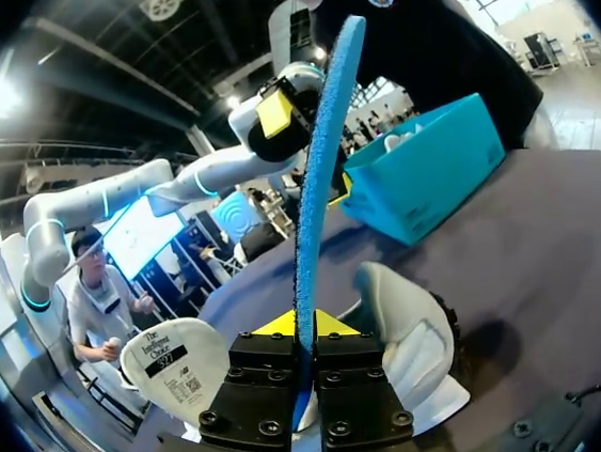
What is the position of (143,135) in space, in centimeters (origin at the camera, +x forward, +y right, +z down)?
(499.4, -459.8, -265.0)

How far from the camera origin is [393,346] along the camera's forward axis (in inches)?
3.64

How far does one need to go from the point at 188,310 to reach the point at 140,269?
110.1cm

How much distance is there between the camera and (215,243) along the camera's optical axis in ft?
14.55

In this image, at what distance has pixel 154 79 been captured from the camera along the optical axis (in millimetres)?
3636

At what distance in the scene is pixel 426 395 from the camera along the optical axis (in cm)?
9.2

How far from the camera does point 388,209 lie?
0.31 metres

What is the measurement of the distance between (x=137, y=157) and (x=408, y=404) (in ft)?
25.40

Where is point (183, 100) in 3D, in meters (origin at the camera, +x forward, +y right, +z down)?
(5.112, -3.410, -3.599)

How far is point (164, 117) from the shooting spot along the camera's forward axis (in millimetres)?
4954

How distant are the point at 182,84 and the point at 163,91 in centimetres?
54.5

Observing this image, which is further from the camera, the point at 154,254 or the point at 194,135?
the point at 194,135

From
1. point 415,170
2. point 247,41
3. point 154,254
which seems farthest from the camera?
point 247,41

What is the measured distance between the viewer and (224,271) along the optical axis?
4.20 m

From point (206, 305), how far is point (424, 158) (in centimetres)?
88.6

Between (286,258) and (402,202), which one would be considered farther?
(286,258)

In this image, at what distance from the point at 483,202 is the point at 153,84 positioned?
6201 mm

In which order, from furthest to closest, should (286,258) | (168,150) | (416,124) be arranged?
(168,150) > (286,258) > (416,124)

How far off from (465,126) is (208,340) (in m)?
0.44

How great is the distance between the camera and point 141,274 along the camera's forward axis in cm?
210.3

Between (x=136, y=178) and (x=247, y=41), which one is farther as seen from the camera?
(x=247, y=41)

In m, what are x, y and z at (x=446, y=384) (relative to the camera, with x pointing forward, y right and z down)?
(0.098, 0.097, 0.106)

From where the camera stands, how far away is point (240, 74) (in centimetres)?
542.5
